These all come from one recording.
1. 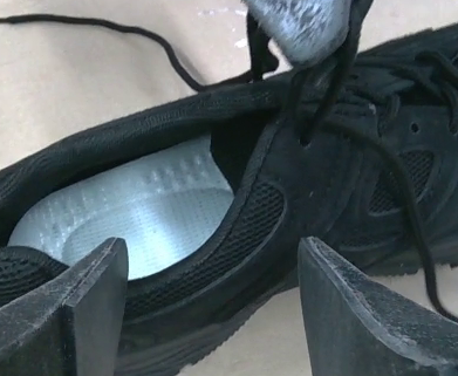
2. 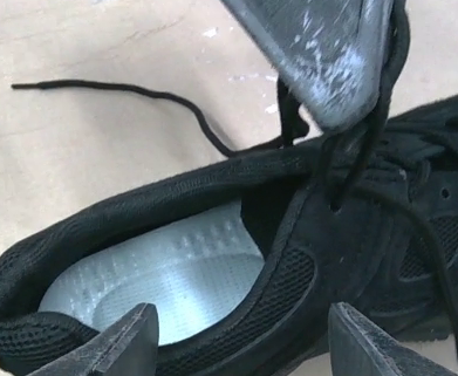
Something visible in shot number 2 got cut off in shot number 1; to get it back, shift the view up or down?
up
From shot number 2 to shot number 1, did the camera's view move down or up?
down
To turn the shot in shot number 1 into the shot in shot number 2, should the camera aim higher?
yes
